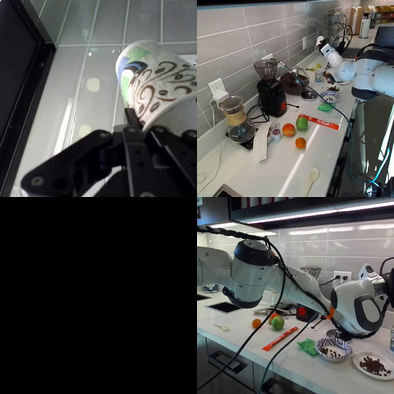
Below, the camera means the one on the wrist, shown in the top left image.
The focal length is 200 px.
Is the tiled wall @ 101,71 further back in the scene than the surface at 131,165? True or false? True.
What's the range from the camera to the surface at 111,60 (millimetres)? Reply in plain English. The surface at 111,60 is at a depth of 564 millimetres.
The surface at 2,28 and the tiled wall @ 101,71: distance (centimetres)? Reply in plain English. A string stretched from the surface at 2,28 to the tiled wall @ 101,71 would measure 25.8 centimetres.
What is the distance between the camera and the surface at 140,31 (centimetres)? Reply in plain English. The surface at 140,31 is at a depth of 59.4 centimetres.
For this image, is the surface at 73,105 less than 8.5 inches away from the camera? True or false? False.
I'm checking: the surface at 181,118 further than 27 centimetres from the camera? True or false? False.
